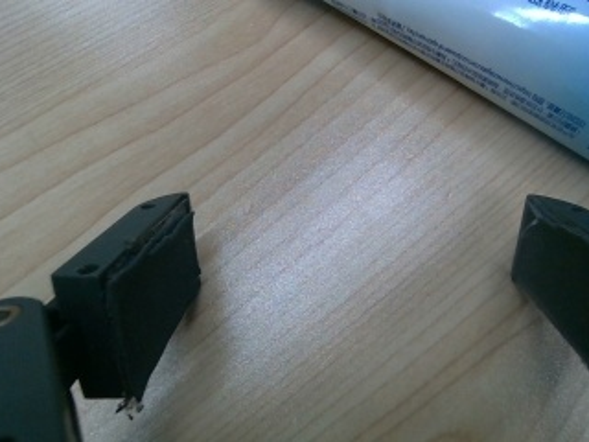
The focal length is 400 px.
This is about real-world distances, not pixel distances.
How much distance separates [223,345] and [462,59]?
0.329 ft

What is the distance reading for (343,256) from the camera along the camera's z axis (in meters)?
0.10

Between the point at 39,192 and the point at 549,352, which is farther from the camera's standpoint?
the point at 39,192

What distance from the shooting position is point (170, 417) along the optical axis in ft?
0.31

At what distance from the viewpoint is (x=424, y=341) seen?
0.10 metres

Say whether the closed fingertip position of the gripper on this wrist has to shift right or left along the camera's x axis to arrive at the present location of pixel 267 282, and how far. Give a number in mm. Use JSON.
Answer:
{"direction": "left", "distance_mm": 21}

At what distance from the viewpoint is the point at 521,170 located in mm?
112

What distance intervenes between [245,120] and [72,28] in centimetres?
7.2

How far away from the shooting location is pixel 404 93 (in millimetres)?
125

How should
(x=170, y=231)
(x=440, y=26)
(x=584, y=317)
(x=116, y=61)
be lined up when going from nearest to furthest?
(x=584, y=317), (x=170, y=231), (x=440, y=26), (x=116, y=61)

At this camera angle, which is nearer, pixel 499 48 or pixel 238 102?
pixel 499 48

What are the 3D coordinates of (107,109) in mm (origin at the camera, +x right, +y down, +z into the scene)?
(-57, -34, 128)

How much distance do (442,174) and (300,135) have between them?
0.04 m

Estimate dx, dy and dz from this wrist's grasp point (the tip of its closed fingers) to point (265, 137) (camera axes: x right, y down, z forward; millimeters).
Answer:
(-23, -20, 14)

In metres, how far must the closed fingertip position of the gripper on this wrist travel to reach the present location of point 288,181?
0.02

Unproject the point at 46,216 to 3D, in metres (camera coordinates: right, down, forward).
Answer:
(-0.067, -0.001, 0.115)

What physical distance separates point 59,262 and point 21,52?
0.08 m

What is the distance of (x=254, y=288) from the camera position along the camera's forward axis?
104 mm

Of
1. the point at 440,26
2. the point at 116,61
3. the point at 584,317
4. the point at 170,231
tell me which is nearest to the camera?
the point at 584,317

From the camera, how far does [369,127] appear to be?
120 mm

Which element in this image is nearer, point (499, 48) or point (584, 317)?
point (584, 317)

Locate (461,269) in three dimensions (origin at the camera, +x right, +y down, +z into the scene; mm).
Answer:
(44, 13, 102)

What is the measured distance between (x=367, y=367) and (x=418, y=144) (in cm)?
6.5

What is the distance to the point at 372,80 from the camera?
0.417ft

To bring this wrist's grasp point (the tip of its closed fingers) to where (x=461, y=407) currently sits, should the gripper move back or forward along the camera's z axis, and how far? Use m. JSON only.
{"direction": "back", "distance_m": 0.017}

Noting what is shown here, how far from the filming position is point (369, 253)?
10.5cm
